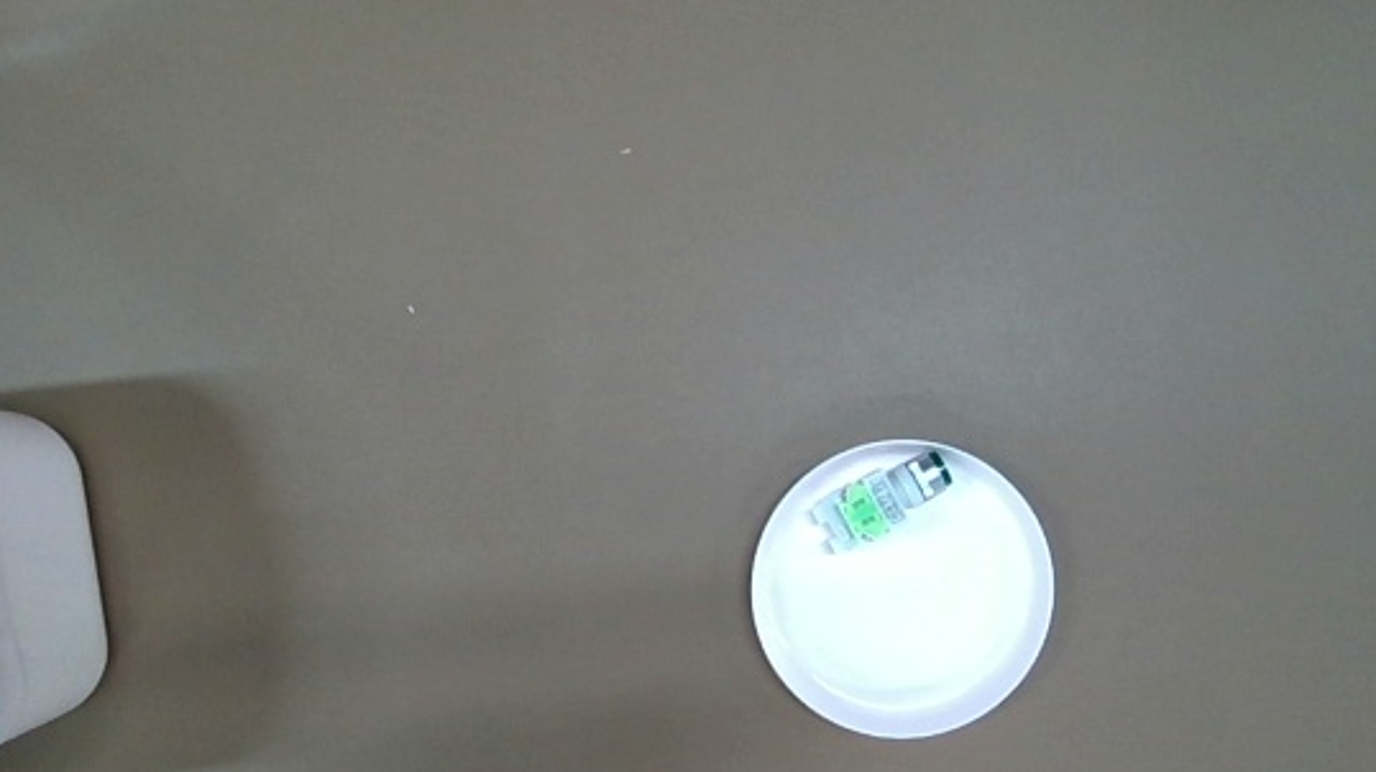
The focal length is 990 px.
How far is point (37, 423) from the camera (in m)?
0.617
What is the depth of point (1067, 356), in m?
0.609
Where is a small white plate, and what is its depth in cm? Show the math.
Position in the image: (904, 635)
Opposite edges: (753, 589), (1052, 589)
Size in pixels = 1052 − 753 = 299 px
Real size ≈ 18.5 cm
Depth = focal length × real size ÷ size in pixels = 990 × 18.5 ÷ 299 = 61.3 cm
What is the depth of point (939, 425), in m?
0.615
